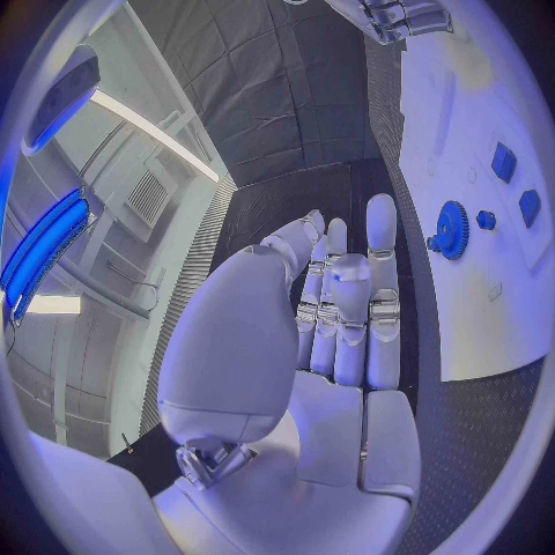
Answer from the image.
Prompt: please estimate depth for the spot at x=273, y=154
Response: about 112.2 centimeters

Prompt: which of the spot at x=285, y=174 and the spot at x=241, y=121 does the camera see from farther away
Response: the spot at x=285, y=174

Prompt: Tell which is farther away: the spot at x=209, y=209 or the spot at x=266, y=204.
Response: the spot at x=209, y=209

Prompt: Looking at this photo, what's the depth of the spot at x=258, y=182?
Response: about 132.2 centimeters

